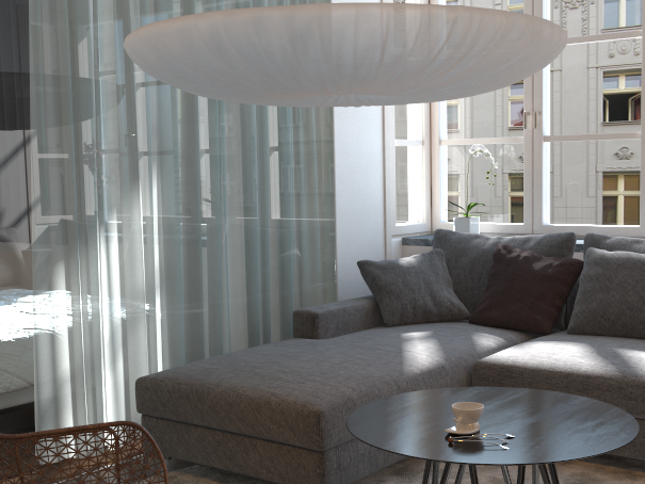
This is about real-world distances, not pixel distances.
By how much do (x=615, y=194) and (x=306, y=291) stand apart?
59.8 m

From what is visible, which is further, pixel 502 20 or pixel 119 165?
pixel 119 165

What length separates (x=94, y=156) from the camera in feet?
12.6

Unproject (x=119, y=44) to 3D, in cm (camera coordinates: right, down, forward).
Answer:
(-83, -81, 394)

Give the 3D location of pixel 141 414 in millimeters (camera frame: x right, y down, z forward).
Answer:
(-777, 741, 4072)

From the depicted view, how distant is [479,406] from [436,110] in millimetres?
3325

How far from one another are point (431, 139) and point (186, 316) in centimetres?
221

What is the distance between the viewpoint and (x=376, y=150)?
535 cm

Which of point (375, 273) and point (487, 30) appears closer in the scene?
point (487, 30)

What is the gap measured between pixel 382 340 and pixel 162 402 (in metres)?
1.07

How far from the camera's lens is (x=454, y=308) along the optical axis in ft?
15.4

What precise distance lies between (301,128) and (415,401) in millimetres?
2181

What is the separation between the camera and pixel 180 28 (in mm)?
2676

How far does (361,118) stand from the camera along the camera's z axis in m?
5.23

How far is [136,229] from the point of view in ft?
13.2

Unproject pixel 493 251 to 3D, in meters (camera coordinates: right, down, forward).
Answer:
(0.88, 0.05, 4.82)

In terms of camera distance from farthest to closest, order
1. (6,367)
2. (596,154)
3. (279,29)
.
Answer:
(596,154) > (6,367) > (279,29)

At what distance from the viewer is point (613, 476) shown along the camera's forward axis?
3585 mm

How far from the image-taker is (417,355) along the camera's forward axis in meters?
3.91

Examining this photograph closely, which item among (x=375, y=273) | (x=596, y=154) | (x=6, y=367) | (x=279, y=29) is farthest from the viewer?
(x=596, y=154)

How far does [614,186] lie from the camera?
61.4 m

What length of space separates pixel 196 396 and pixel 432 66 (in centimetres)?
159

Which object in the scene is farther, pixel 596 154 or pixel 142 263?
pixel 596 154
